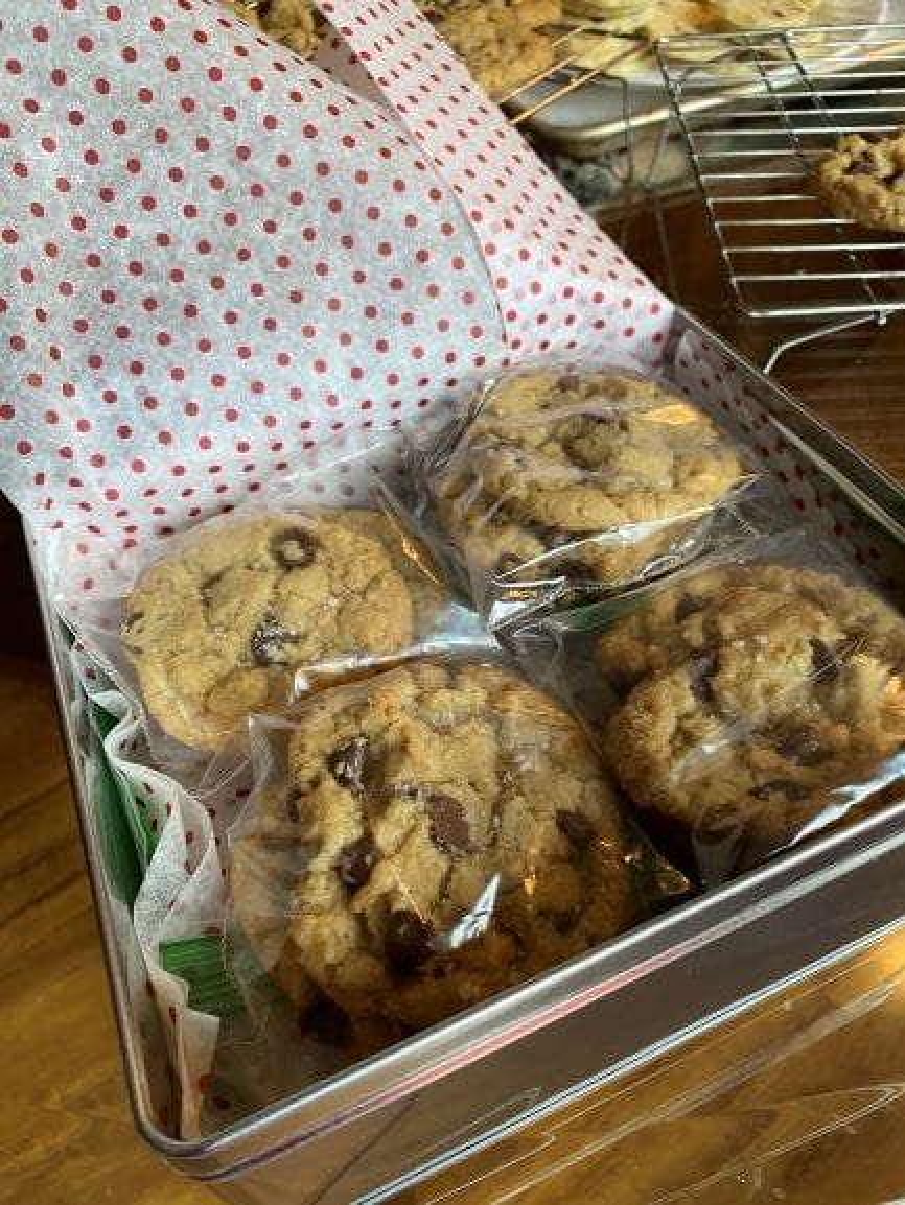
Operator: In the actual world, the clear plastic bag at (429, 851) is how far from the surface at (385, 596)? Use centimeters. Digits only.
Robot: 9.0
Operator: What's the distance to the clear plastic bag at (429, 851) from the camera position? Use centimeters. Digits only.
Robot: 40.1
Operator: Depth reading at the surface at (281, 383)? Use centimeters. Digits only.
Robot: 48.7
Operator: The surface at (462, 278) — depth? Use centimeters. Digits only.
Robot: 49.3
